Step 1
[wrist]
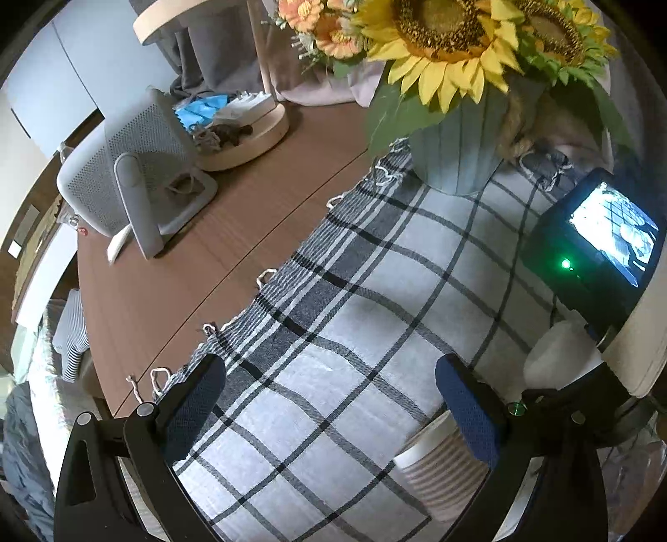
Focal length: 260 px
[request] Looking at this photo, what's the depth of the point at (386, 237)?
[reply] 0.235 m
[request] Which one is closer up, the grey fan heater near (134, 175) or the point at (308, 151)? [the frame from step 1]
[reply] the grey fan heater near (134, 175)
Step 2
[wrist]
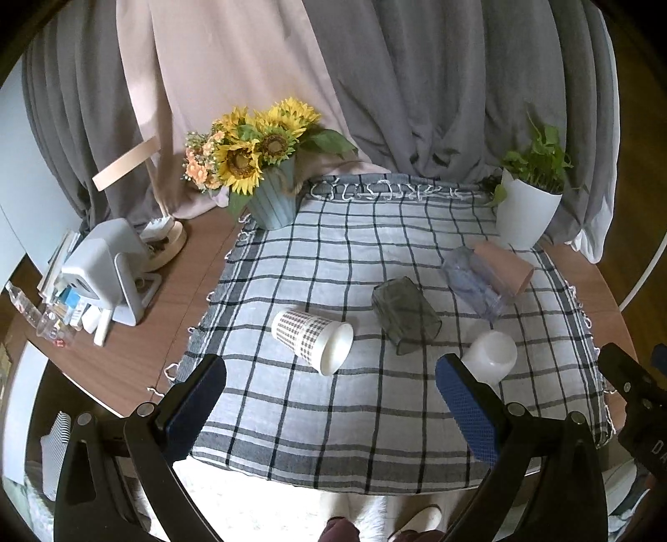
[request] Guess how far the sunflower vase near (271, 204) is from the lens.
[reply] 0.498 m
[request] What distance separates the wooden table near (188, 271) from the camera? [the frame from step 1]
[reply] 0.266 m
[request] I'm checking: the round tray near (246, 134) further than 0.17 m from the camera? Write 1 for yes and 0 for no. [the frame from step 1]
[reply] 1
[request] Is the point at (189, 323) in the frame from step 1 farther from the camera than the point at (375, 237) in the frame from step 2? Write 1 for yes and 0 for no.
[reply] 0
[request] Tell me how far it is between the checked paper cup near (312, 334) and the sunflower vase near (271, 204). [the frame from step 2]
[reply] 0.314 m
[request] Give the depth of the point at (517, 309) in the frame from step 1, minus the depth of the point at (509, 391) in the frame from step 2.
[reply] -0.080 m
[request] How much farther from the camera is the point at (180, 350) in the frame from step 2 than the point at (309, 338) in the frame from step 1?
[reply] 0.167 m
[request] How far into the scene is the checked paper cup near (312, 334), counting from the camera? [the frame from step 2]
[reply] 0.296 m
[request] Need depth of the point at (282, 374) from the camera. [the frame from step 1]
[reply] 0.194 m
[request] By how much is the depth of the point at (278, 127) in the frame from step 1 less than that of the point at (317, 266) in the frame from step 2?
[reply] 0.133 m
